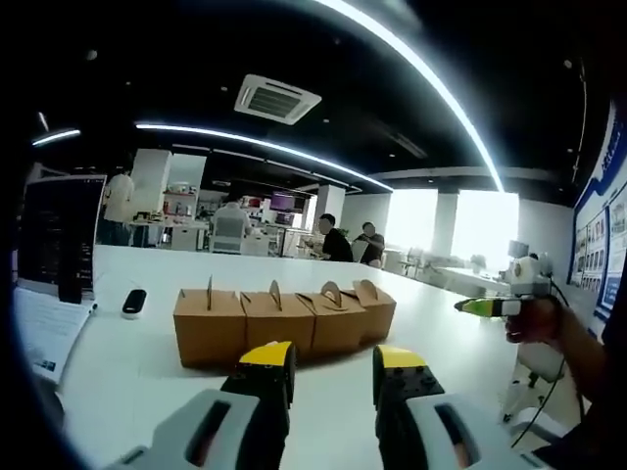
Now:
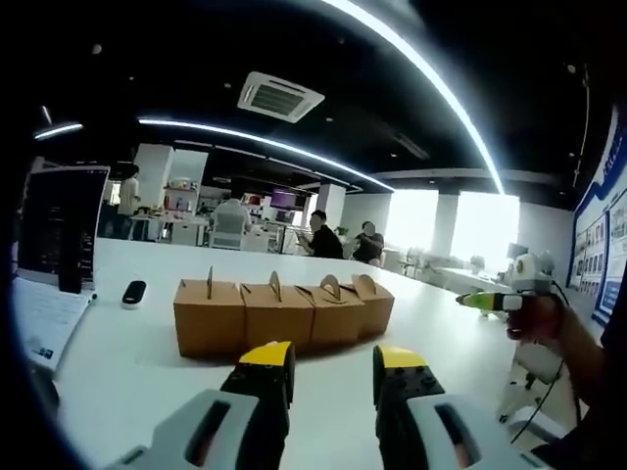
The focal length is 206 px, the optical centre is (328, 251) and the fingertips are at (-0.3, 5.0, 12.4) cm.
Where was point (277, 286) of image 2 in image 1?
[278, 295]
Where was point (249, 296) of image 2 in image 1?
[249, 305]
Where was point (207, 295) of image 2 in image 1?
[207, 306]
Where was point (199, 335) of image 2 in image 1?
[200, 345]
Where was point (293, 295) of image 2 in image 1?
[293, 303]
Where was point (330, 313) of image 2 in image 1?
[331, 321]
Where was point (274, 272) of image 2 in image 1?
[274, 281]
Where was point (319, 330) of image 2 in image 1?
[321, 337]
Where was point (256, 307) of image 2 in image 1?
[256, 317]
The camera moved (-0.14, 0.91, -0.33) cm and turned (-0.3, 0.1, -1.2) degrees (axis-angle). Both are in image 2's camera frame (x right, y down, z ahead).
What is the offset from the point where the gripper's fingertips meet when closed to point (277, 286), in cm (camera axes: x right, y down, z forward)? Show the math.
Same point in image 1: (278, 295)
Lens distortion: small
With the camera's turn undone = (278, 295) rotated by (0.3, -0.1, 1.2) degrees = (277, 293)
Disparity in y = 293 - 286 = 7 px, too small to triangulate
Estimated depth ≈ 29.0 cm
Right of the camera ≈ -7.4 cm
Down from the camera ≈ 5.1 cm
From the fingertips = (right, down, depth) - fingertips = (-7.4, 5.1, 29.0) - (-0.3, 5.0, 12.4) = (-7.1, 0.1, 16.6) cm
Between the fingers? no
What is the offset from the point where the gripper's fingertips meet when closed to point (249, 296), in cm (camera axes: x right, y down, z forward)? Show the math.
Same point in image 1: (249, 305)
Lens distortion: small
With the camera's turn undone = (249, 305) rotated by (0.3, -0.1, 1.2) degrees = (248, 302)
Disparity in y = 302 - 296 = 6 px, too small to triangulate
Estimated depth ≈ 27.4 cm
Right of the camera ≈ -11.3 cm
Down from the camera ≈ 6.4 cm
From the fingertips = (right, down, depth) - fingertips = (-11.3, 6.4, 27.4) - (-0.3, 5.0, 12.4) = (-11.0, 1.4, 15.0) cm
Between the fingers? no
